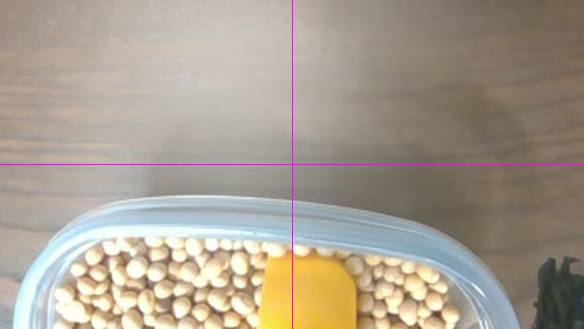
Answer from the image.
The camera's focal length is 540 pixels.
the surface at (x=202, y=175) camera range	233 millimeters
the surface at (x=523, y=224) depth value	231 millimeters
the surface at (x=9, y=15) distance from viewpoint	228 millimeters
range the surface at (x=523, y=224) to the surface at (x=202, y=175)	137 millimeters
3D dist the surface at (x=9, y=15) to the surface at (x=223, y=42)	98 millimeters
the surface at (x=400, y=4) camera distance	222 millimeters
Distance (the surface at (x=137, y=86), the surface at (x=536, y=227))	180 millimeters
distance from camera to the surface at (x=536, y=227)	231 millimeters
